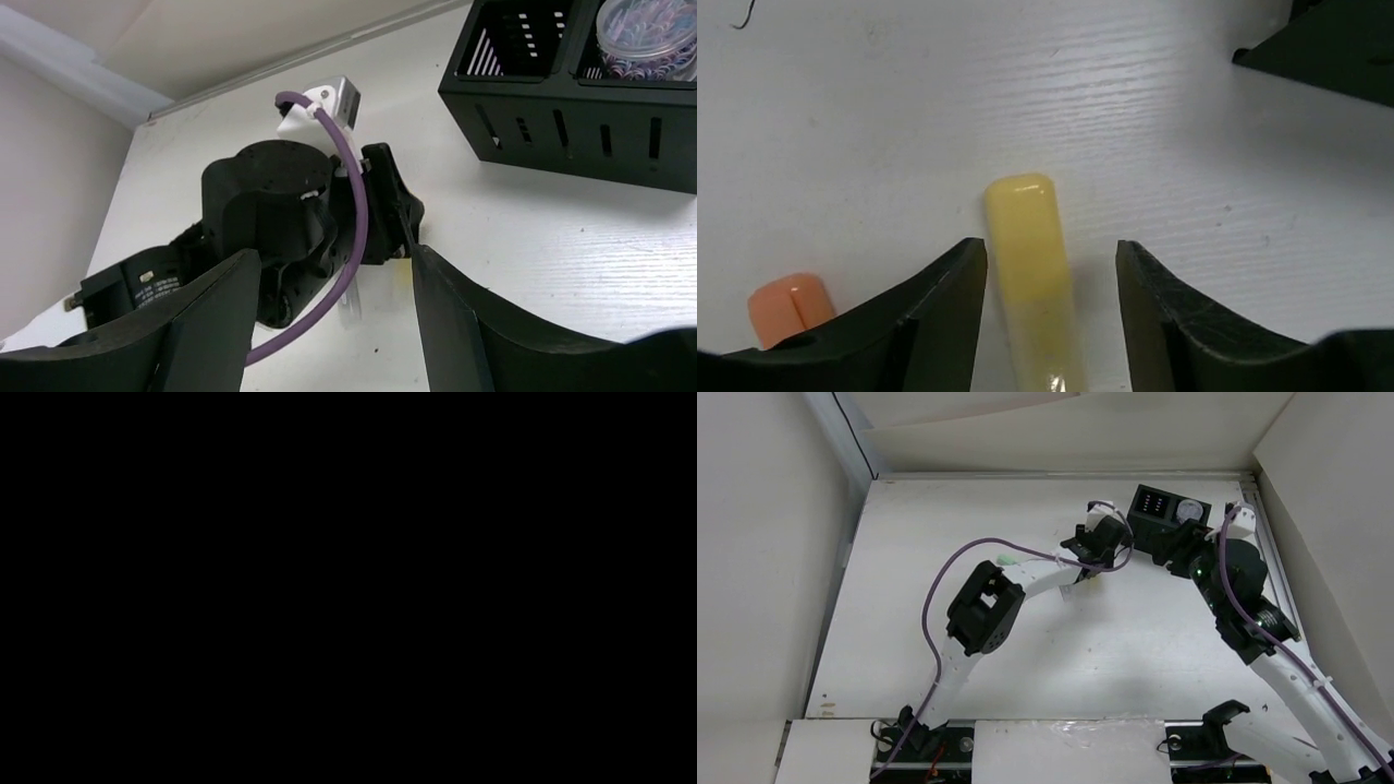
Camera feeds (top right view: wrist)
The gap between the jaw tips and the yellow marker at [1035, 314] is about 3.5 centimetres.
